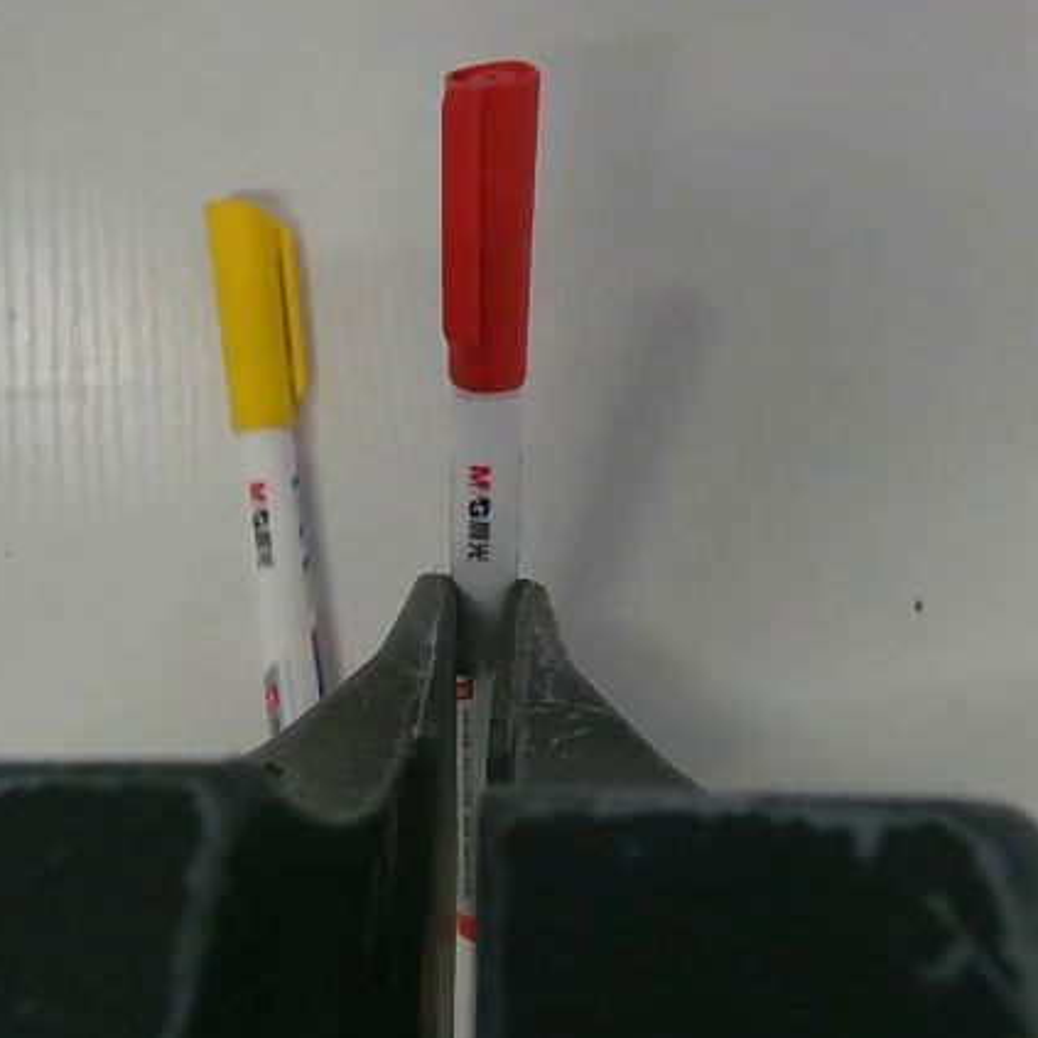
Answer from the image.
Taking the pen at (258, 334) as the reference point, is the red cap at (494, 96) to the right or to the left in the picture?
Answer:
right
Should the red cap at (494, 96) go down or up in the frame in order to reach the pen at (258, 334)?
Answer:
down
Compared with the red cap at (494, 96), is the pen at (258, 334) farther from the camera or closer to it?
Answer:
farther
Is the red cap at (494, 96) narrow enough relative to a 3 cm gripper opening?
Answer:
yes
